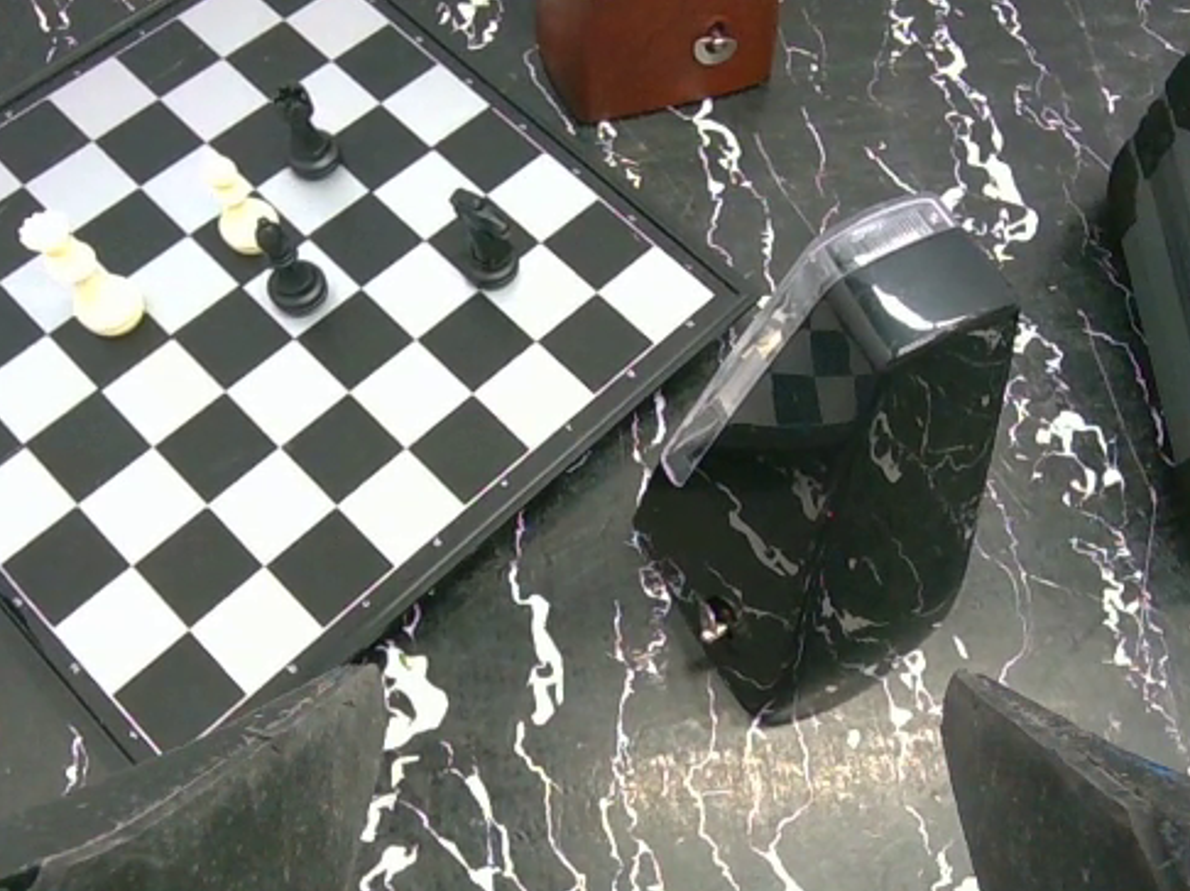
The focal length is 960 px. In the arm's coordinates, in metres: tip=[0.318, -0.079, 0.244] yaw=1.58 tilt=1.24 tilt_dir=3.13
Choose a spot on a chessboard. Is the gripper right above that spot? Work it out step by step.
Chessboard: pixel (206, 498)
Where the gripper would land: (631, 842)
Gap right in the image ~ -0.170 m
Gap up in the image ~ 0.126 m
Image right, in the arm's axes = (cos(yaw), sin(yaw)) = (cos(1.58), sin(1.58)) = (-0.009, 1.000)
Image up, in the arm's axes = (-sin(yaw), cos(yaw)) = (-1.000, -0.009)
Move = gap right * image right + gap up * image up = -0.170 * (-0.009, 1.000) + 0.126 * (-1.000, -0.009) = (-0.124, -0.171) m
Target = tip + move = (0.318, -0.079) + (-0.124, -0.171) = (0.194, -0.250) m
Length of the move = sqrt((-0.124)**2 + (-0.171)**2) = 0.211 m
Lined up (within 0.02 m)? 0.211 >= 0.02, so no
